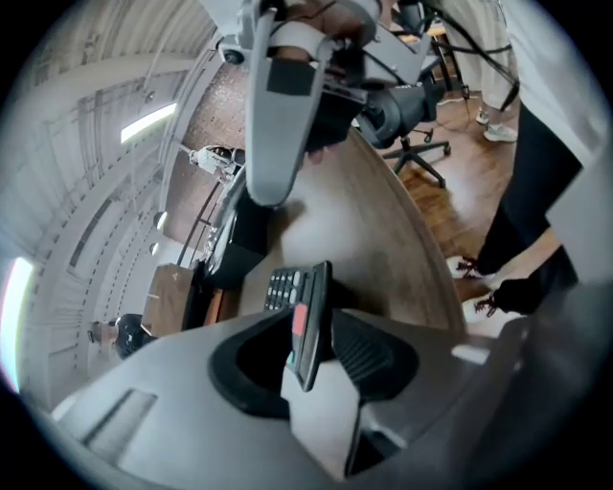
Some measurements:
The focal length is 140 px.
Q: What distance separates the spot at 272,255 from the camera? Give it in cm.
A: 29.8 cm
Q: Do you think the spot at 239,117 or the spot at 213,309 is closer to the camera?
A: the spot at 213,309
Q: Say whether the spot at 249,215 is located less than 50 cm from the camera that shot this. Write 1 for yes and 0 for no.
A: 1
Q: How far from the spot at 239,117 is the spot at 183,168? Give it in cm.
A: 209.3 cm
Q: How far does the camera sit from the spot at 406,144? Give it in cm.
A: 76.0 cm
